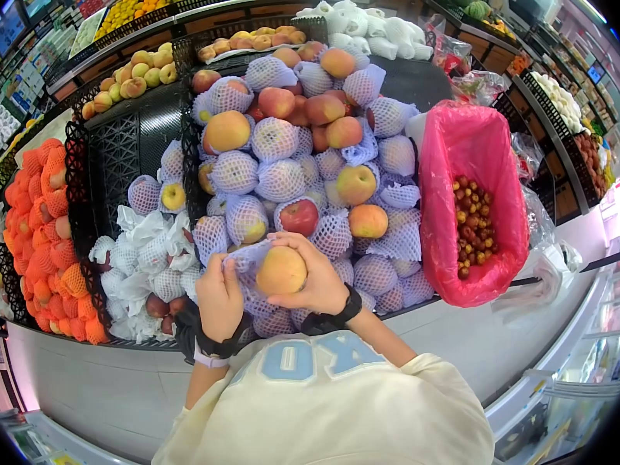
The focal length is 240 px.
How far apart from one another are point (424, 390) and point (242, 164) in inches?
17.13

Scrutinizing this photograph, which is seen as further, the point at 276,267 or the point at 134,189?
the point at 134,189

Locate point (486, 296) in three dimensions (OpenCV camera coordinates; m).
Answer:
(0.431, 0.162, 0.445)

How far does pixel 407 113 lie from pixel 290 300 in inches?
16.71

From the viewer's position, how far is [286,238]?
0.328m

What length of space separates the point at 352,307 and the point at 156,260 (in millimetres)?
419

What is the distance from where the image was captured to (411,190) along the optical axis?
41.3 centimetres

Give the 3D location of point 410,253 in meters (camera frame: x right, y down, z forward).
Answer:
(0.188, 0.041, 0.415)

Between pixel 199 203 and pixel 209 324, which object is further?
pixel 199 203

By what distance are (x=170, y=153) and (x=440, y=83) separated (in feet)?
2.596

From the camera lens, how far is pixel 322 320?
1.071 ft

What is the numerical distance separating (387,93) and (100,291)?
92.4 centimetres

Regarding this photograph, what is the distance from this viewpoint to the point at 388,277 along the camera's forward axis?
0.441 meters

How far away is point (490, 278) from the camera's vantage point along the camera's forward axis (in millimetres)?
431

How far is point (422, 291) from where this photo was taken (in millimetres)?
466

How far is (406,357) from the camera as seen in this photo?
337 mm

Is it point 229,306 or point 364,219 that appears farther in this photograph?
point 364,219

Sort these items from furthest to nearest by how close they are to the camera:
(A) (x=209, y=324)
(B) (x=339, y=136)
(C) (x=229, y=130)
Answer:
(B) (x=339, y=136) > (C) (x=229, y=130) > (A) (x=209, y=324)

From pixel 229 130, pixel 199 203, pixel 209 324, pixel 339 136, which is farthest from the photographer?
pixel 199 203

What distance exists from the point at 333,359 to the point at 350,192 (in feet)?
0.950

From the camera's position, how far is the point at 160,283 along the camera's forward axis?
18.08 inches

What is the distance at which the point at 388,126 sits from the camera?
1.353 ft

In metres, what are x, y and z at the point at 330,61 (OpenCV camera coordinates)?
(0.050, -0.372, 0.419)
